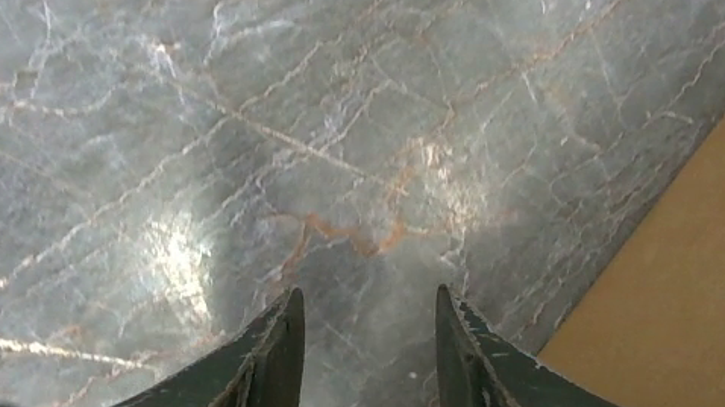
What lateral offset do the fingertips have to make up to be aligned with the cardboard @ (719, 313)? From here, 3 in right.
